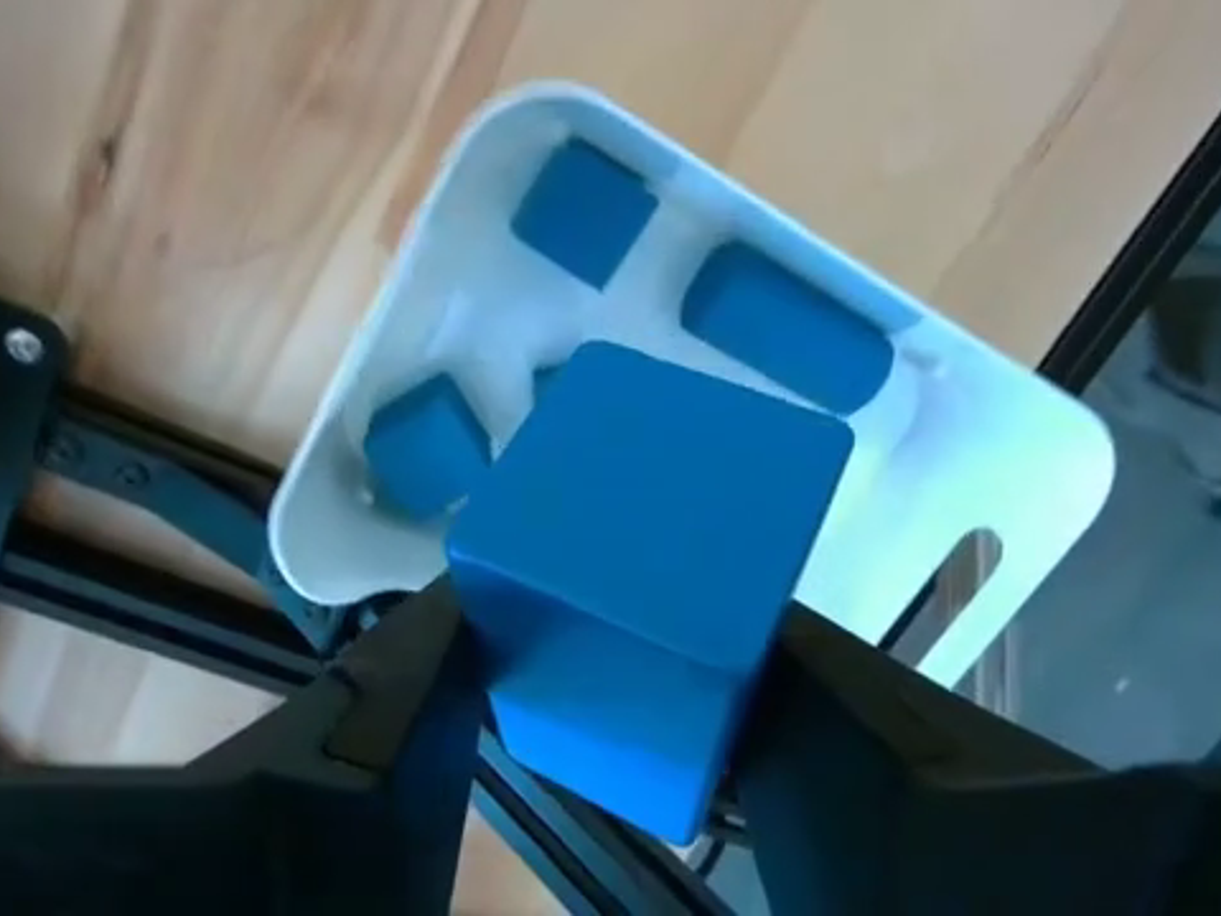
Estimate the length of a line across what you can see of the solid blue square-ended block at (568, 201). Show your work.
Real span ≈ 3.2 cm
Edges: (534, 179), (631, 241)
Span in the image = sqrt((631 - 534)^2 + (241 - 179)^2) = 115 px
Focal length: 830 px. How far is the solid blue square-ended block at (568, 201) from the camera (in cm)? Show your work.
Distance from the camera = focal length * real span / span in the image = 830 * 3.2 / 115 = 23.1 cm
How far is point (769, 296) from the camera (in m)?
0.241
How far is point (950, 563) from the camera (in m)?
0.264
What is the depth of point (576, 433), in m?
0.084
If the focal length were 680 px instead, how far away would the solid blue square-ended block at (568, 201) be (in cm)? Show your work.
Distance from the camera = focal length * real span / span in the image = 680 * 3.2 / 115 = 18.9 cm
